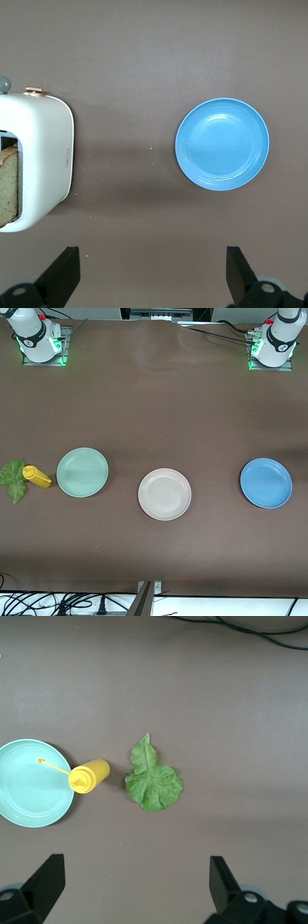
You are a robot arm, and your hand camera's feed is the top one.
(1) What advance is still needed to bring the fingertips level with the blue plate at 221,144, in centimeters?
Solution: Still 38.2 cm.
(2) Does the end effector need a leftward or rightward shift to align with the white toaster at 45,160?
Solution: Pretty sure it's left.
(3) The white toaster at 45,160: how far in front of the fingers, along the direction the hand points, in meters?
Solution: Something like 0.245 m.
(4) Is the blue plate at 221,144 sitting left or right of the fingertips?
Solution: Pretty sure it's right.
